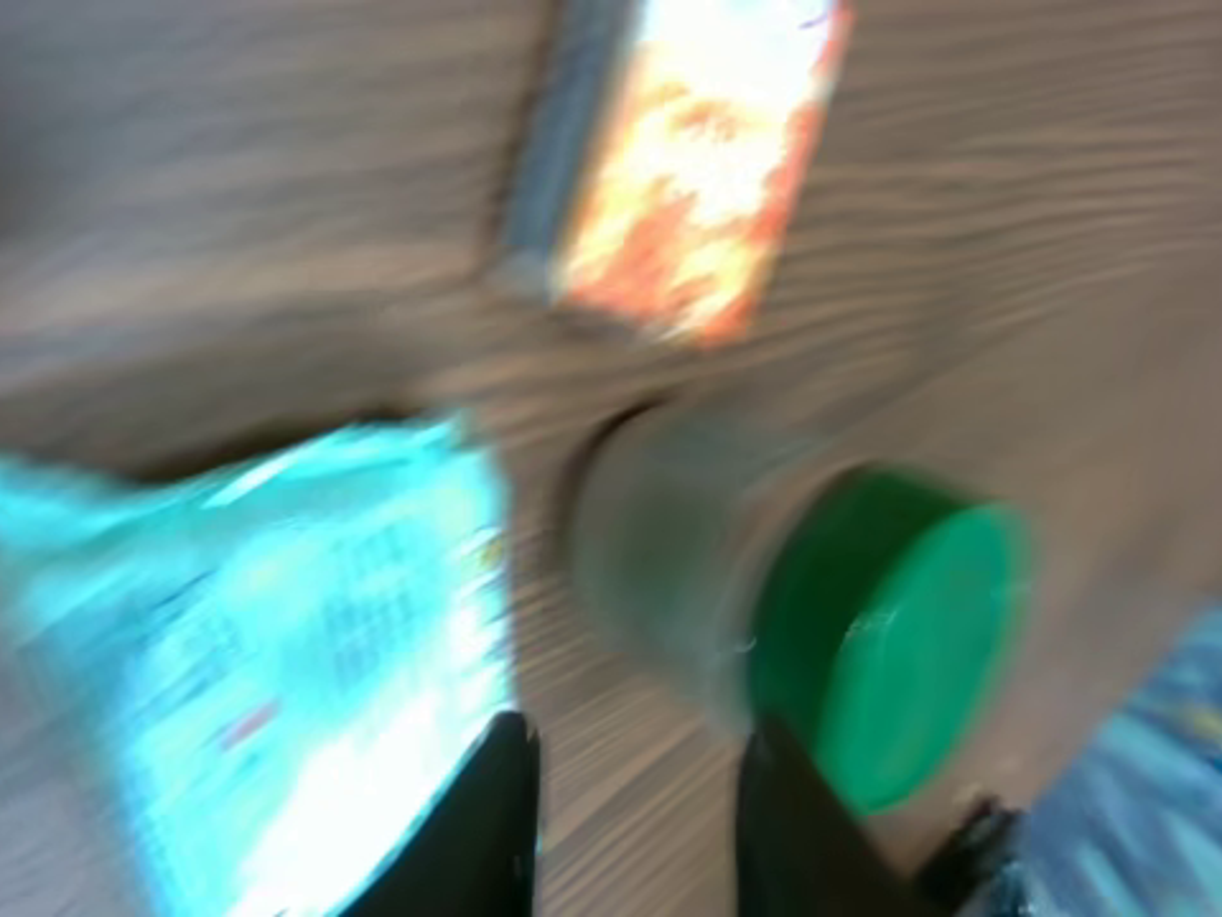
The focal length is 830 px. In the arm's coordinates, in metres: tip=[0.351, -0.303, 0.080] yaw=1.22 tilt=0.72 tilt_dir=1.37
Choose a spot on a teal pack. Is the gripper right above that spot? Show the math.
Teal pack: pixel (248, 615)
Where the gripper would land: (381, 562)
Offset right in the image ~ -0.021 m
Offset up in the image ~ -0.003 m
Image right, in the arm's axes = (cos(yaw), sin(yaw)) = (cos(1.22), sin(1.22)) = (0.344, 0.939)
Image up, in the arm's axes = (-sin(yaw), cos(yaw)) = (-0.939, 0.344)
Move = offset right * image right + offset up * image up = -0.021 * (0.344, 0.939) + (-0.003) * (-0.939, 0.344) = (-0.004, -0.021) m
Target = tip + move = (0.351, -0.303) + (-0.004, -0.021) = (0.347, -0.324) m
Length of the move = sqrt((-0.004)**2 + (-0.021)**2) = 0.021 m
Lined up (within 0.02 m)? 0.021 >= 0.02, so no
